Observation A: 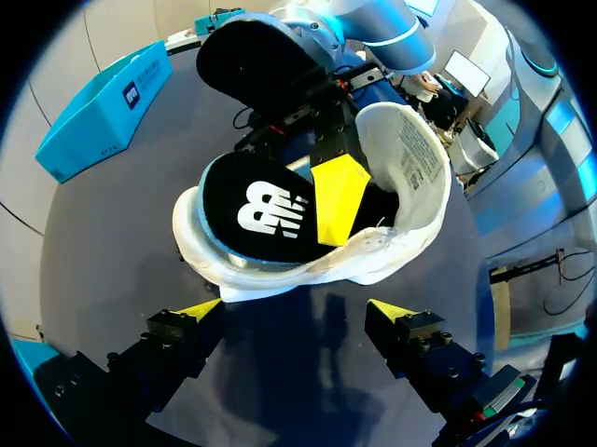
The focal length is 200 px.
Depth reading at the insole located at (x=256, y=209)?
That's 3.5 in.
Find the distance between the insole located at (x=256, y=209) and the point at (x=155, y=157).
Roughly 11.3 in in a straight line.
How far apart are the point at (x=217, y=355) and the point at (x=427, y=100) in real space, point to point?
85.8 in or so.
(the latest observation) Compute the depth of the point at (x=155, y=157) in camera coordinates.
That's 9.7 in.
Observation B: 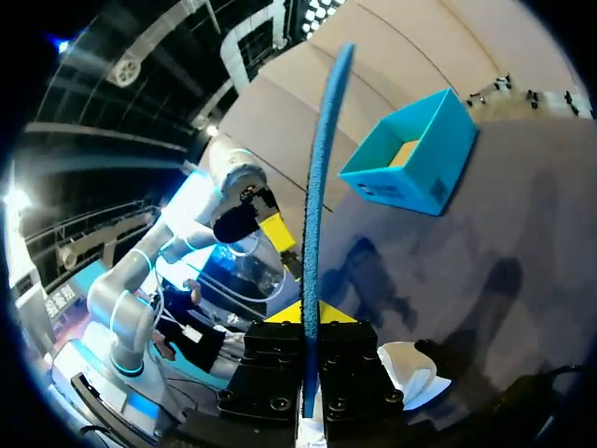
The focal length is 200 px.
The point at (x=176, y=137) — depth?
Looks like 170.1 in.
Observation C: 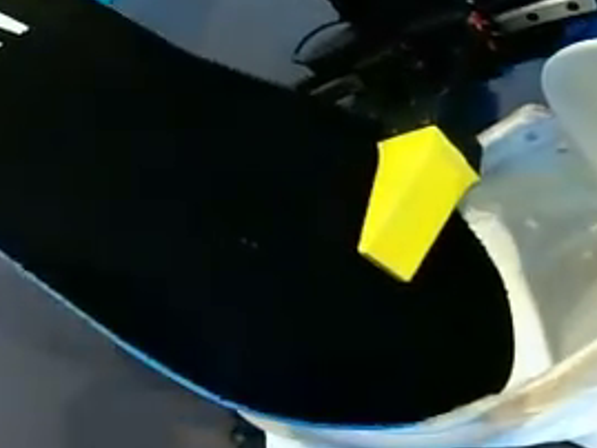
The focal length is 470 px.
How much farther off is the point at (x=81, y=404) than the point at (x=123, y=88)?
It's 5.3 in farther away.
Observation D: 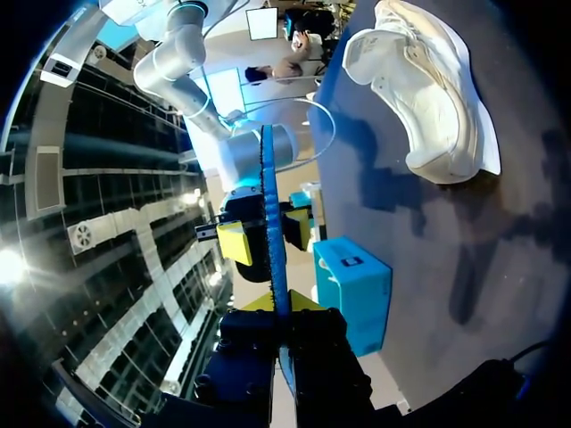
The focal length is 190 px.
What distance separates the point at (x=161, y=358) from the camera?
About 126.8 in.
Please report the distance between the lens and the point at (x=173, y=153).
That's 214.3 in.
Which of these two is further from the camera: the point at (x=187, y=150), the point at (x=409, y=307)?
The more distant is the point at (x=187, y=150).
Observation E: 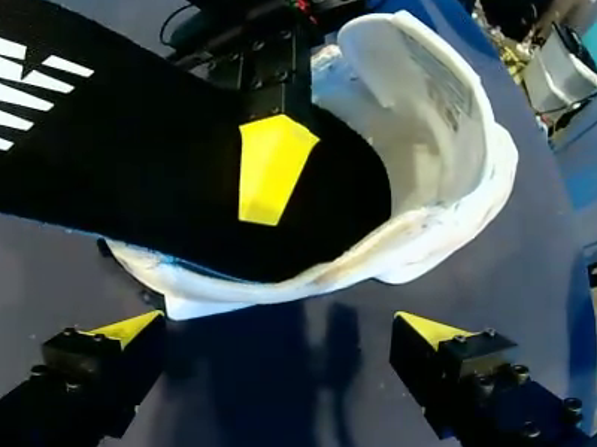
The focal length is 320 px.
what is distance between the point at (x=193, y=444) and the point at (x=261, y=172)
Just about 7.3 in.
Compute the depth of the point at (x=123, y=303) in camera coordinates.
About 7.3 in from the camera.
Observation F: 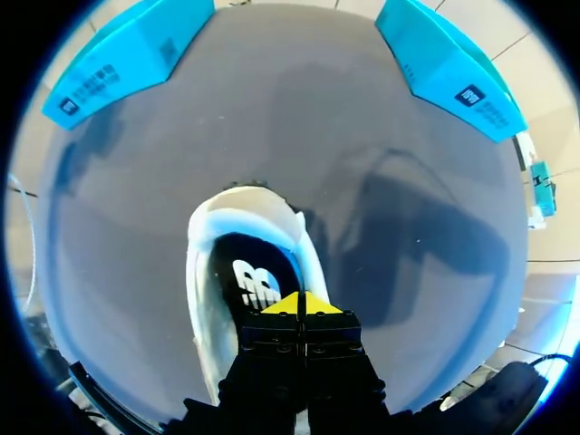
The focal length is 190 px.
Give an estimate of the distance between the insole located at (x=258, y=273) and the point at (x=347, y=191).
Close to 5.3 in.
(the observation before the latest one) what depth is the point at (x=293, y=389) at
7.4 in from the camera.
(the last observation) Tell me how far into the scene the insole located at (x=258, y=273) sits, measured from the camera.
4.4 in, roughly.
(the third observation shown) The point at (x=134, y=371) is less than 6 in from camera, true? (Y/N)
N
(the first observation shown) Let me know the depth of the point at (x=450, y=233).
It's about 9.6 in away.
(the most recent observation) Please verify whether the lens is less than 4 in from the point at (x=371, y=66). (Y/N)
N
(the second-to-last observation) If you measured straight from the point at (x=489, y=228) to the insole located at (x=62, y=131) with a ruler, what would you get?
Looks like 11.6 in.
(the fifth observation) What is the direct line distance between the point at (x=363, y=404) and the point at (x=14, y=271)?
I'd say 11.1 in.
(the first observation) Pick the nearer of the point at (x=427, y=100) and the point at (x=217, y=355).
The point at (x=217, y=355) is nearer.
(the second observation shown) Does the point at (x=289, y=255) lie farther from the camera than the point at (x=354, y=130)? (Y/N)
N
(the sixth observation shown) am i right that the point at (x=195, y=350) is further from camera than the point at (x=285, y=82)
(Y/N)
N
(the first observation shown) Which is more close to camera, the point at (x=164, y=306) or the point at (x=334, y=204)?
Should be the point at (x=334, y=204).
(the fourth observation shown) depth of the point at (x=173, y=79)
Looks like 12.2 in.
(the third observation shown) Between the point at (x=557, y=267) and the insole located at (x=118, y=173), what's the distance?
It's about 6.0 in.
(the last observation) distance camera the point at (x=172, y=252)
Around 6.7 in.
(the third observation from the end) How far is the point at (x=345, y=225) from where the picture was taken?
28.2 in.
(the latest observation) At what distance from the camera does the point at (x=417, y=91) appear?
Approximately 9.0 in.
